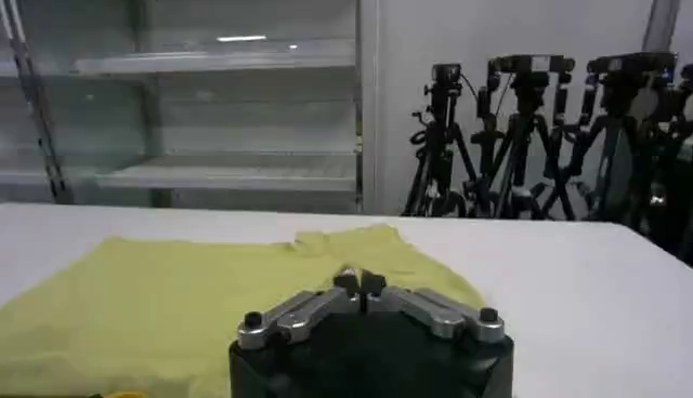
1. pixel 559,20 or pixel 76,118 nearer to camera
pixel 76,118
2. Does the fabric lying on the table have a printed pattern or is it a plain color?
The fabric is a plain color with no printed pattern.
3. How far into the scene is the yellow cloth at 161,303, counting from the camera in cm? No need to be exact. Digits only.
38
4. I'd like the distance from the camera to pixel 545,257. Answer in cm. No need to be exact. Digits only.
47
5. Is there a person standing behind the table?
No, nobody is standing behind the table.
6. Depth reading at pixel 401,270 in cm? No need to be exact. Digits only.
43
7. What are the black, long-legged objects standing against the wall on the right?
They are tripods.
